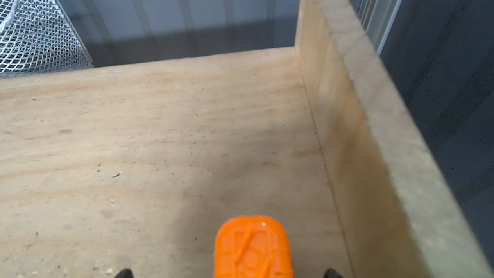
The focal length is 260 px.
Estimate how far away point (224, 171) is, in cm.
14.1
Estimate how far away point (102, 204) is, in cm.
13.7
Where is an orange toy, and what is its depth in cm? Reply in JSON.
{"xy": [254, 277], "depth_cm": 8.0}
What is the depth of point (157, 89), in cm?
18.0
